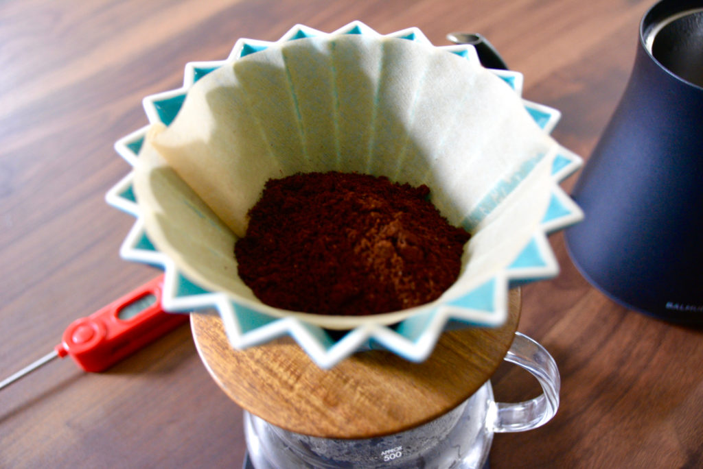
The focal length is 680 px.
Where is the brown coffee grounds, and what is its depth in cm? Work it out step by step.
Location: (347, 245)
Edge pixels: (237, 241), (463, 250)
Apparent size = √((463 − 237)² + (250 − 241)²) = 226 px
Real size ≈ 6.8 cm
Distance from the camera = focal length × real size / apparent size = 680 × 6.8 / 226 = 20.5 cm
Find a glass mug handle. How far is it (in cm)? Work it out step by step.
Location: (537, 404)
Edge pixels: (520, 431), (538, 344)
Apparent size = √((538 − 520)² + (431 − 344)²) = 89 px
Real size ≈ 3.1 cm
Distance from the camera = focal length × real size / apparent size = 680 × 3.1 / 89 = 23.7 cm
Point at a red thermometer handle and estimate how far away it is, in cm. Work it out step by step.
Location: (119, 328)
Edge pixels: (61, 356), (187, 315)
Apparent size = √((187 − 61)² + (356 − 315)²) = 133 px
Real size ≈ 5.5 cm
Distance from the camera = focal length × real size / apparent size = 680 × 5.5 / 133 = 28.1 cm
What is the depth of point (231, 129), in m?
0.212
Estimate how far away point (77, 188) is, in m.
0.326
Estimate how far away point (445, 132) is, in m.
0.215
